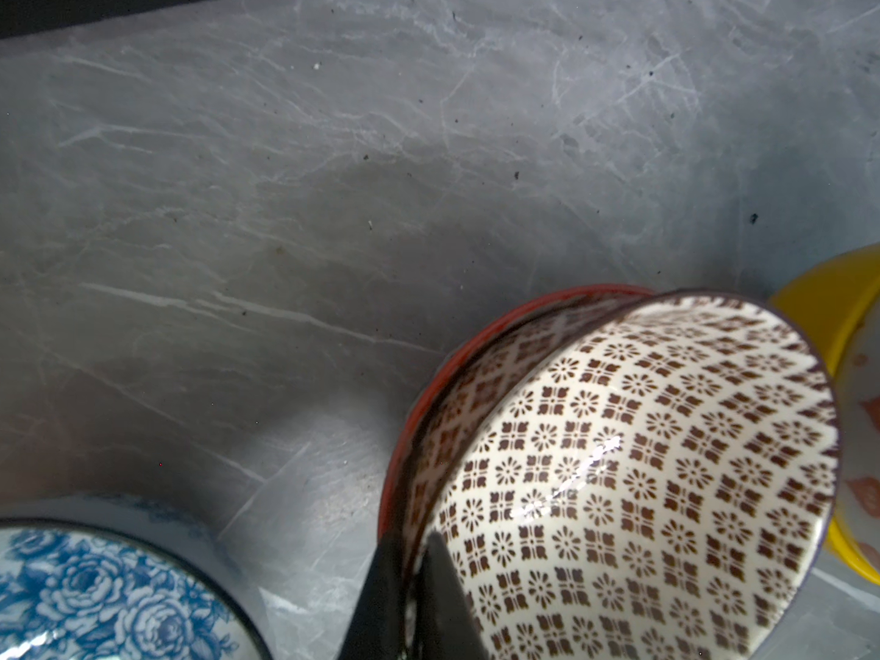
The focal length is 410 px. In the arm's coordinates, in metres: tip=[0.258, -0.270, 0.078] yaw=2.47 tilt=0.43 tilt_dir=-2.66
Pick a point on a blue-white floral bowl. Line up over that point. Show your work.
Blue-white floral bowl: pixel (62, 610)
Where the gripper would land: (409, 557)
Error right in the image ≈ -0.105 m
Error up in the image ≈ -0.040 m
Image right, in the arm's axes = (cos(yaw), sin(yaw)) = (cos(2.47), sin(2.47)) = (-0.783, 0.622)
Image up, in the arm's axes = (-sin(yaw), cos(yaw)) = (-0.622, -0.783)
Move = error right × image right + error up × image up = -0.105 × (-0.783, 0.622) + (-0.040) × (-0.622, -0.783) = (0.107, -0.034) m
New position = tip + move = (0.258, -0.270) + (0.107, -0.034) = (0.365, -0.304) m
Distance to move = √(0.107² + (-0.034)²) = 0.112 m
Already lined up (within 0.02 m)? 0.112 ≥ 0.02, so no
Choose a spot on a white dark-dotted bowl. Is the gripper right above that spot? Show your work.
White dark-dotted bowl: pixel (632, 488)
Where the gripper would land: (409, 557)
Error right in the image ≈ 0.078 m
Error up in the image ≈ -0.003 m
Image right, in the arm's axes = (cos(yaw), sin(yaw)) = (cos(2.47), sin(2.47)) = (-0.783, 0.622)
Image up, in the arm's axes = (-sin(yaw), cos(yaw)) = (-0.622, -0.783)
Move = error right × image right + error up × image up = 0.078 × (-0.783, 0.622) + (-0.003) × (-0.622, -0.783) = (-0.059, 0.051) m
New position = tip + move = (0.258, -0.270) + (-0.059, 0.051) = (0.199, -0.219) m
Distance to move = √((-0.059)² + 0.051²) = 0.078 m
Lined up (within 0.02 m)? 0.078 ≥ 0.02, so no
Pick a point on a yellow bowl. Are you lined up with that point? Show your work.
Yellow bowl: pixel (830, 305)
Where the gripper would land: (409, 557)
Error right in the image ≈ 0.136 m
Error up in the image ≈ 0.052 m
Image right, in the arm's axes = (cos(yaw), sin(yaw)) = (cos(2.47), sin(2.47)) = (-0.783, 0.622)
Image up, in the arm's axes = (-sin(yaw), cos(yaw)) = (-0.622, -0.783)
Move = error right × image right + error up × image up = 0.136 × (-0.783, 0.622) + 0.052 × (-0.622, -0.783) = (-0.139, 0.044) m
New position = tip + move = (0.258, -0.270) + (-0.139, 0.044) = (0.119, -0.226) m
Distance to move = √((-0.139)² + 0.044²) = 0.146 m
Lined up (within 0.02 m)? 0.146 ≥ 0.02, so no
